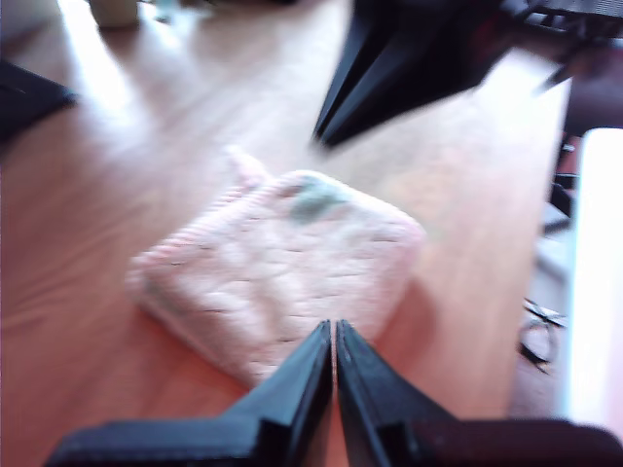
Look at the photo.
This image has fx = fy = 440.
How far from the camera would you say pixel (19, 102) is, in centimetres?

40.9 centimetres

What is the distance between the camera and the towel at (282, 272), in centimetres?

28.7 centimetres

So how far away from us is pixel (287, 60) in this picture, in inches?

20.0 inches

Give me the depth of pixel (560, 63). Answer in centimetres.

18.2 centimetres

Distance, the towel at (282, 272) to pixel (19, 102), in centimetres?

31.8 centimetres

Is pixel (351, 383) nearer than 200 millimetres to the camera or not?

Yes

